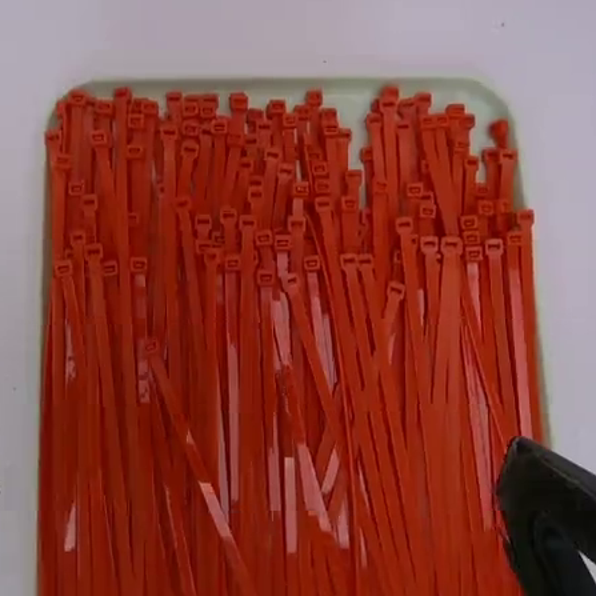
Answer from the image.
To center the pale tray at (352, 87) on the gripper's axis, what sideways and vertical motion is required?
6.3 cm right / 4.1 cm up
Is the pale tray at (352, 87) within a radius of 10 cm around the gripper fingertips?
No
